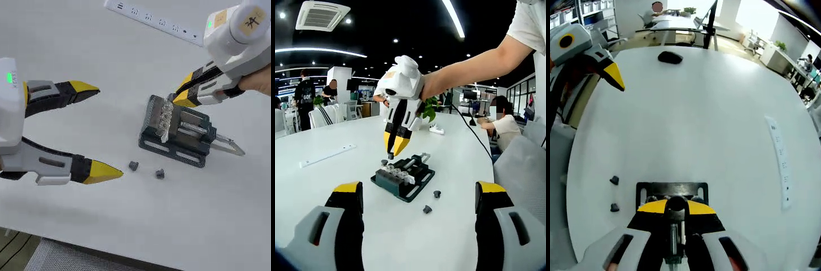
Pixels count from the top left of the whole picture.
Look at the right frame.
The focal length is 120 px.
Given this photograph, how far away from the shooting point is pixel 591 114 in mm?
257

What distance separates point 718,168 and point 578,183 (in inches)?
12.74

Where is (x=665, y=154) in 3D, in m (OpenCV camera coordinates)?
(-0.041, 0.037, 0.240)

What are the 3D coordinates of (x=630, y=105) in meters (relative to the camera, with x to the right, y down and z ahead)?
(-0.142, -0.082, 0.285)

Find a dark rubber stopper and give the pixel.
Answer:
(677,203)

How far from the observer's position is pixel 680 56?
0.397 metres

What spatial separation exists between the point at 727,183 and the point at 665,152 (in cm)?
14.9

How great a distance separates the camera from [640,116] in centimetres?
27.2

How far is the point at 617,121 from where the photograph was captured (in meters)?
0.258

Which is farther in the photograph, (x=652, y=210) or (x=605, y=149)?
(x=605, y=149)

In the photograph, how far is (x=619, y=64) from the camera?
0.379 m

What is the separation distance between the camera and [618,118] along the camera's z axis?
263mm

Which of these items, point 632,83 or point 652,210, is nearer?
point 652,210

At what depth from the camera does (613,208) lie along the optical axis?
0.529 feet

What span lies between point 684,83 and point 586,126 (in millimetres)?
312

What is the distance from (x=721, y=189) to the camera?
223 mm

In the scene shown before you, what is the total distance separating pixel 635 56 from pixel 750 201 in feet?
2.122

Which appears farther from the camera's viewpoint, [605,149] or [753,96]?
[753,96]
